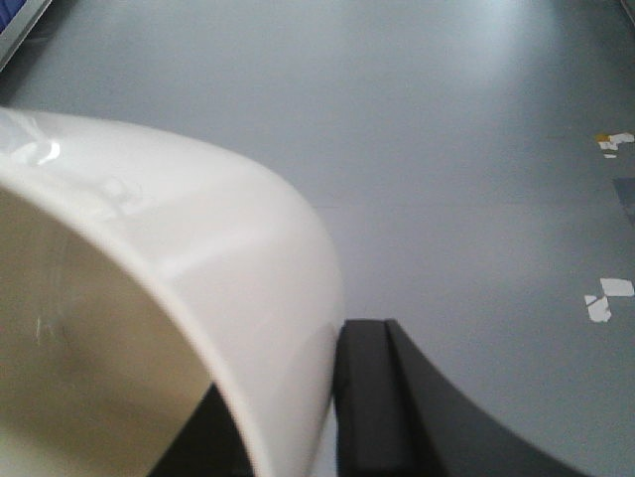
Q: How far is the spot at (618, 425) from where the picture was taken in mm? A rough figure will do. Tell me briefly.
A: Its depth is about 963 millimetres.
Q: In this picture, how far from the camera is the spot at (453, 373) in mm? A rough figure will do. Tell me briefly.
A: Estimated at 1079 millimetres.
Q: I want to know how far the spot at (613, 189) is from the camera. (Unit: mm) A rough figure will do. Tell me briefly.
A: That's 1279 millimetres.
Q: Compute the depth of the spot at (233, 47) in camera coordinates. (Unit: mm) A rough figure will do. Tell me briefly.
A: The camera is 2034 millimetres from the spot at (233, 47).
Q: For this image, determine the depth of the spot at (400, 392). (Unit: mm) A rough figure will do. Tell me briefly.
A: Its depth is about 92 millimetres.
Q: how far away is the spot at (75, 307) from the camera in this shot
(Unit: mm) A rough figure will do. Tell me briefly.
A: Roughly 161 millimetres.
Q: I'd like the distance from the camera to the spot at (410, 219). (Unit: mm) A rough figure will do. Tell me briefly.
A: The depth is 1348 millimetres.
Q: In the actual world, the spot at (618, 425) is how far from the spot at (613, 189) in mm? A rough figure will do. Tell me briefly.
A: Roughly 601 millimetres in a straight line.
